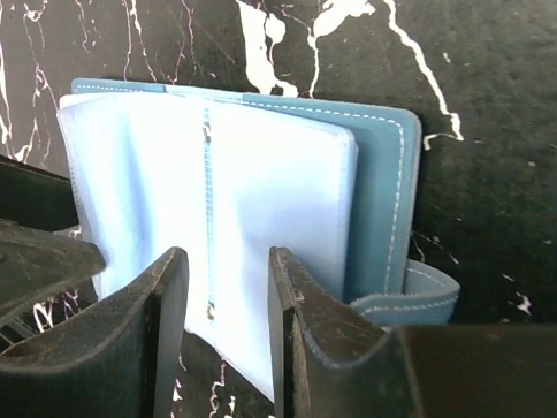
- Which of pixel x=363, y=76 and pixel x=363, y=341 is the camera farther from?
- pixel x=363, y=76
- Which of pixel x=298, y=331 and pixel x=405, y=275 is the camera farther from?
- pixel x=405, y=275
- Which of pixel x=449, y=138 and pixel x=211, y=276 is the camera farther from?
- pixel x=211, y=276
